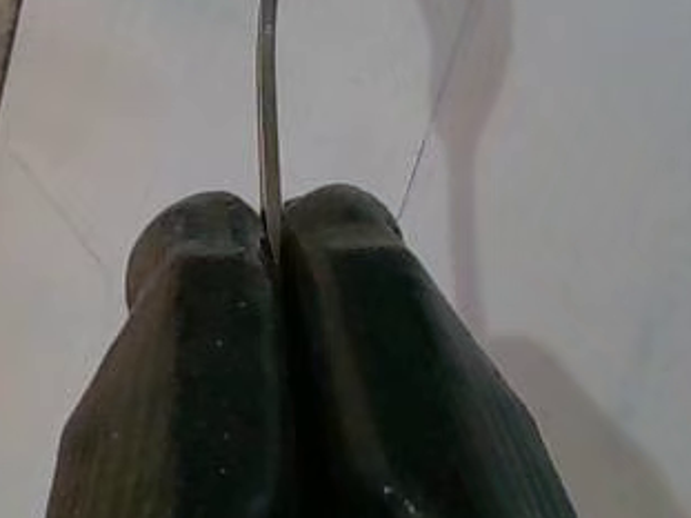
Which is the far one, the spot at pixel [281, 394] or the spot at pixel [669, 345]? the spot at pixel [669, 345]
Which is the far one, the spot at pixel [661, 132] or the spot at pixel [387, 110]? the spot at pixel [387, 110]
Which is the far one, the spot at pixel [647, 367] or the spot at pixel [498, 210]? the spot at pixel [498, 210]
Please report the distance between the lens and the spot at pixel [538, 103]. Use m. 0.134 m
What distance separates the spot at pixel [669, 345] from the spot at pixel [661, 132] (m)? 0.028 m
